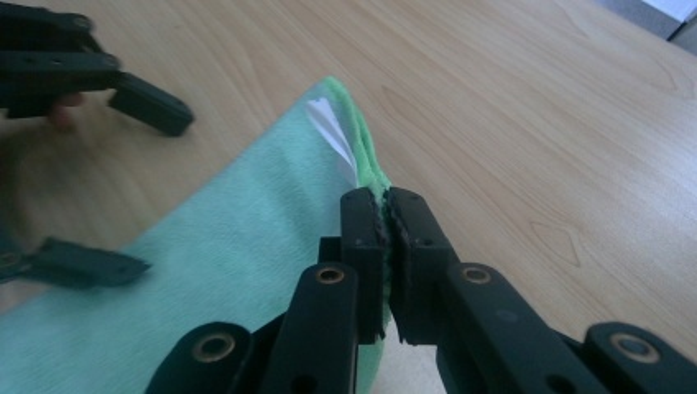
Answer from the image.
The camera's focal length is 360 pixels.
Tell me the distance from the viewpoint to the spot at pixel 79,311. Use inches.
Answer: The depth is 6.3 inches.
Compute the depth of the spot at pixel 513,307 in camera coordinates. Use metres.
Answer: Close to 0.062 metres.
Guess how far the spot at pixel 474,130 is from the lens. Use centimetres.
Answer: Maybe 22.4 centimetres.
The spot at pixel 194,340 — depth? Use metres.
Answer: Estimated at 0.057 metres.
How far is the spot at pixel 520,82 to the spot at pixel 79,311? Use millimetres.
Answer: I get 288 millimetres.
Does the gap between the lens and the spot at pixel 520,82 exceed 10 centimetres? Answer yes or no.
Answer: yes
